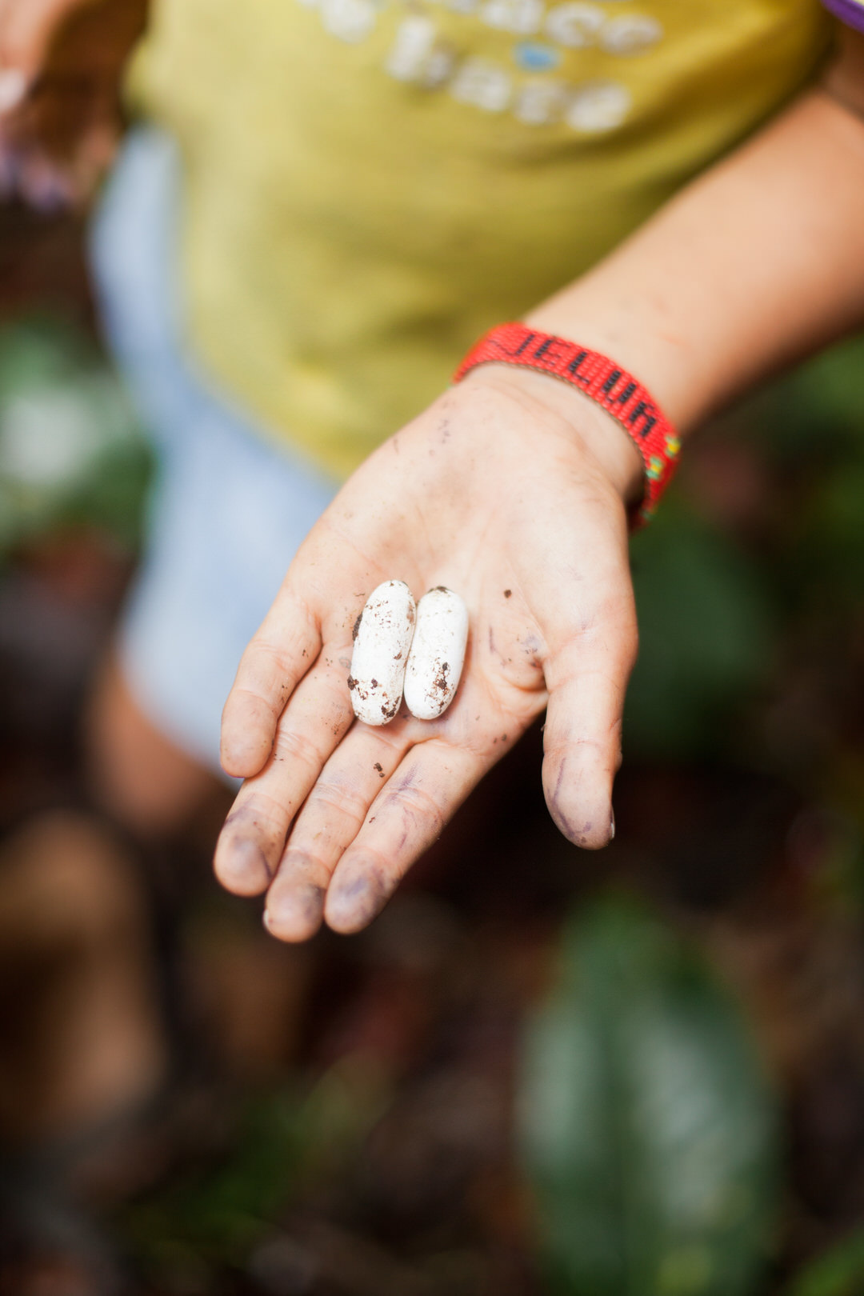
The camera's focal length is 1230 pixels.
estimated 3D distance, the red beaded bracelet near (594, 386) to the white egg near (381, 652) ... 0.077 m
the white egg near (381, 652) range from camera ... 0.281 m
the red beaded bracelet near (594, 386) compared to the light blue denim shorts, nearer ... The red beaded bracelet
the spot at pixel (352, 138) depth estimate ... 0.311 m
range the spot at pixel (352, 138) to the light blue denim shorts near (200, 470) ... 0.147 m
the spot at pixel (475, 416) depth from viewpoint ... 0.282 m
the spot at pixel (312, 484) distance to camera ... 0.392 m
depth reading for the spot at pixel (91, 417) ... 0.538 m
